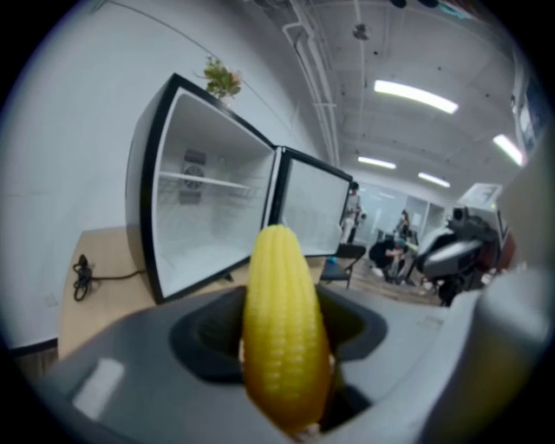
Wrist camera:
**Question:** Give the depth of the fridge near (208,217) relative to the camera. Use m. Answer in JSON.
**Answer:** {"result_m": 0.51}

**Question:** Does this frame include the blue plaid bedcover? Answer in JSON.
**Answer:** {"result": false}

